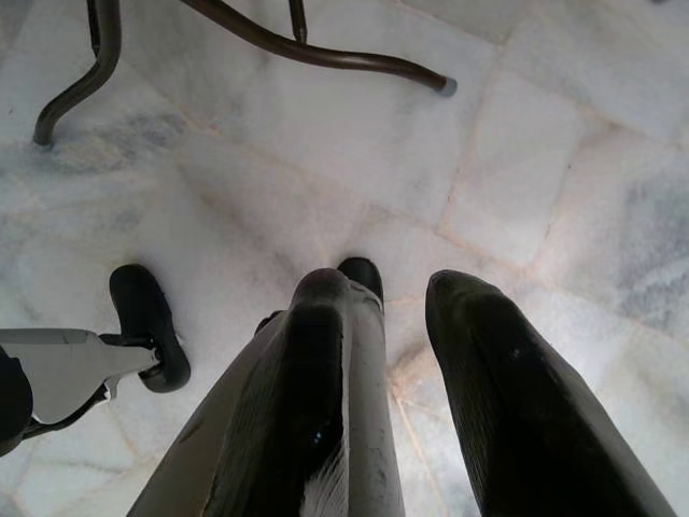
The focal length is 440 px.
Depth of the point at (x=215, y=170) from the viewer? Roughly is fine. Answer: Roughly 0.66 m.
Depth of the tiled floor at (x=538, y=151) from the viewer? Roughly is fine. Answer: Roughly 0.63 m.
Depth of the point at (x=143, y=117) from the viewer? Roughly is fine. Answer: Roughly 0.67 m.
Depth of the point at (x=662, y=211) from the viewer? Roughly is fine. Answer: Roughly 0.62 m.
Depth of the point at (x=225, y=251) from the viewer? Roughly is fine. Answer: Roughly 0.66 m.
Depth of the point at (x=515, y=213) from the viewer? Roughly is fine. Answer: Roughly 0.63 m.
